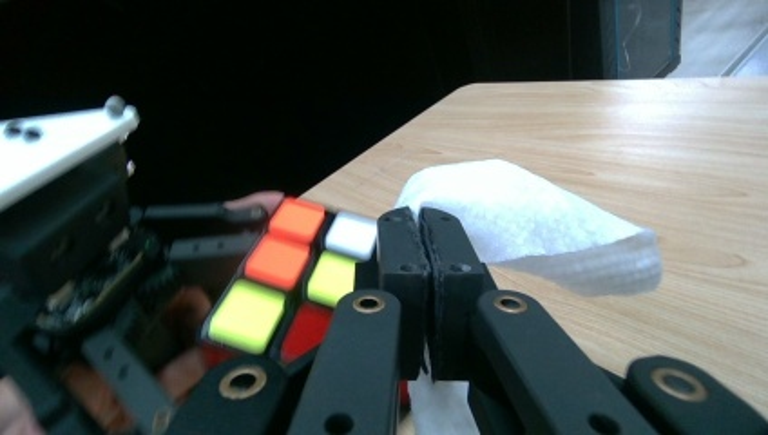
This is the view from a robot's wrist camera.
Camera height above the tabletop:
204 mm.
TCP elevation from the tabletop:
138 mm.
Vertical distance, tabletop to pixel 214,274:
124 mm.
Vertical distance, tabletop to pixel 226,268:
124 mm.
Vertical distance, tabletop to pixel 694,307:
0 mm.
